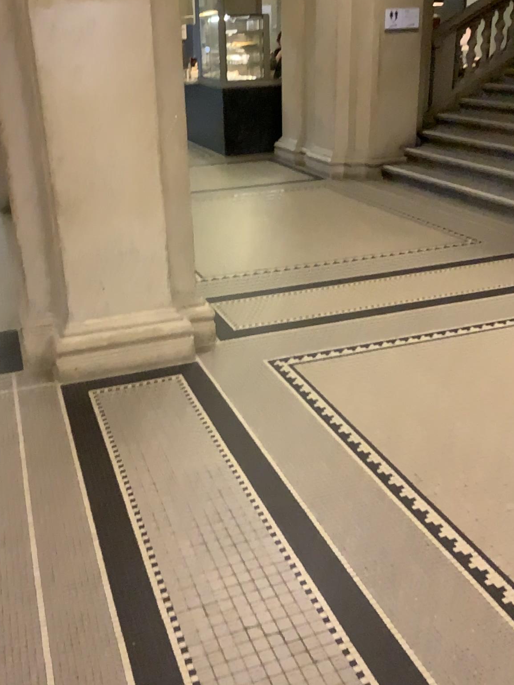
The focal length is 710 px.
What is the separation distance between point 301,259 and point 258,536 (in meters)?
2.81

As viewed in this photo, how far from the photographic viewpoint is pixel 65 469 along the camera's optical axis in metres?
2.79

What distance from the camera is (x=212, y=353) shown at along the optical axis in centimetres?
378

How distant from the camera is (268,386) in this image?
3407mm

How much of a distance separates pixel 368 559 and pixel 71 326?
1.94m

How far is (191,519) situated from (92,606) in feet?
1.59

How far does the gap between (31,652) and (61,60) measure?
2.39 meters

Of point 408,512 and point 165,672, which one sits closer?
point 165,672

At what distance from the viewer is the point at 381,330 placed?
3986 mm

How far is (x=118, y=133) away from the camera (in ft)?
10.7

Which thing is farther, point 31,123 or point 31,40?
point 31,123

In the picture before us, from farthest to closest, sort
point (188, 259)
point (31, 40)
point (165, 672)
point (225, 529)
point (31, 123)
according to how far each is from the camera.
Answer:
point (188, 259) > point (31, 123) > point (31, 40) > point (225, 529) > point (165, 672)

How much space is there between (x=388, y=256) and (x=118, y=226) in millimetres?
2231

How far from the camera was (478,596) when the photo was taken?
2.14 m

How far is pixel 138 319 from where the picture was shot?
11.9 feet

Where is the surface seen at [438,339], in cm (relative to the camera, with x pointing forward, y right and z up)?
(385, 97, 2)

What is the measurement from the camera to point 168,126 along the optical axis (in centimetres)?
336

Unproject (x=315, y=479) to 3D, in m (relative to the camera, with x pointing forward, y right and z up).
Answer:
(2.71, 0.22, -0.51)

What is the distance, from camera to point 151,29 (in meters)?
3.13

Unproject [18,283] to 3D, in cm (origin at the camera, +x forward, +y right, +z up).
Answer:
(483, -164, 41)

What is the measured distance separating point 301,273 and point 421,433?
78.1 inches

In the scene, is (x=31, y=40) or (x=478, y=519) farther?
(x=31, y=40)

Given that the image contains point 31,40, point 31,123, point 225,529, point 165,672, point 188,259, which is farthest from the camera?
point 188,259
